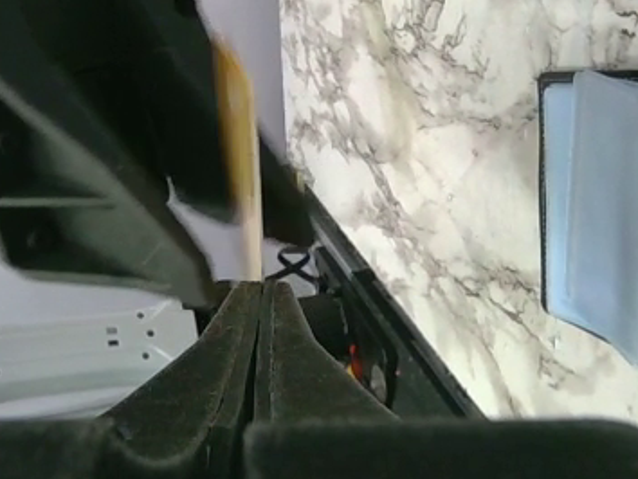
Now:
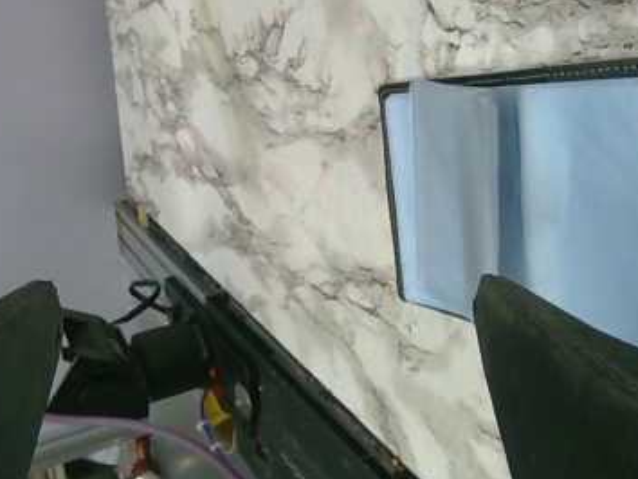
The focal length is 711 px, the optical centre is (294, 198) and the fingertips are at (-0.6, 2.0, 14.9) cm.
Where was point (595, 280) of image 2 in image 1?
out of view
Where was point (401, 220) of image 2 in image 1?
[551, 225]
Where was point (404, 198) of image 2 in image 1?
[557, 202]
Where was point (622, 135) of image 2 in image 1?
out of view
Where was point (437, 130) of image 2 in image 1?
[601, 130]
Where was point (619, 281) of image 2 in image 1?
out of view
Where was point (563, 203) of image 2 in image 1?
out of view
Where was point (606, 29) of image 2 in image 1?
out of view
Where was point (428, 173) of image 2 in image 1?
[587, 178]
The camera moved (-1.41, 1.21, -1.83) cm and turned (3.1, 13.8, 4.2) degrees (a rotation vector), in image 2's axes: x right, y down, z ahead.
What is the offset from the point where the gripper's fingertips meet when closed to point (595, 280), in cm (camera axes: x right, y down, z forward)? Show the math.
Same point in image 1: out of view, so can't triangulate
Depth by eye ≈ 23.3 cm
Right of the camera = (x - centre x) · depth / focal length = (595 - 294) · 23.3 / 711 = 9.9 cm
Down from the camera = (y - centre y) · depth / focal length = (280 - 198) · 23.3 / 711 = 2.7 cm
Offset = (right, down, depth) - fingertips = (9.9, 2.7, 23.3) - (-0.6, 2.0, 14.9) = (10.5, 0.7, 8.4) cm
Between the fingers? no
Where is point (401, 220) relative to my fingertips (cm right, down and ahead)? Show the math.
Same point in image 1: (551, 225)
Lens distortion: small
With the camera's turn undone = (551, 225) rotated by (-3.1, -13.8, -4.2) degrees = (373, 249)
Shift in y = 249 - 220 = 29 px
Pixels from centre = 249 - 198 = 51 px
Depth = (focal length · move down - pixels from centre · move ahead) / shift = (711 · 1.21 - 51 · (-1.83)) / 29 = (860.31 - (-93.33)) / 29 = 953.64 / 29 = 32.9 cm
Right of the camera = (x - centre x) · depth / focal length = (401 - 294) · 32.9 / 711 = 5.0 cm
Down from the camera = (y - centre y) · depth / focal length = (220 - 198) · 32.9 / 711 = 1.0 cm
Offset = (right, down, depth) - fingertips = (5.0, 1.0, 32.9) - (-0.6, 2.0, 14.9) = (5.6, -1.0, 18.0) cm
Between the fingers? no
